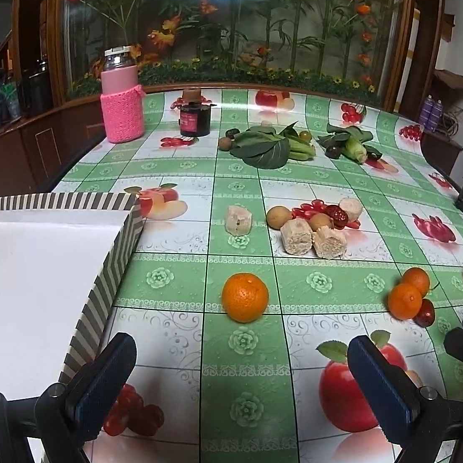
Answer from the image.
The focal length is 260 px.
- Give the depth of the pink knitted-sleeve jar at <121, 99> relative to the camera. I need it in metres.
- Approximately 0.341 metres.
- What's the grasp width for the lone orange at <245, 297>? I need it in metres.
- Approximately 0.032 metres.
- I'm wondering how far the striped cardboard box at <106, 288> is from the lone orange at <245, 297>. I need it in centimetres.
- Approximately 9.5 centimetres.
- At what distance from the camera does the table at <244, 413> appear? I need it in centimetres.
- Approximately 14.0 centimetres.
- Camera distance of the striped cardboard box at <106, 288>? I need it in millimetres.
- Approximately 160 millimetres.
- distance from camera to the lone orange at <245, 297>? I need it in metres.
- Approximately 0.167 metres.
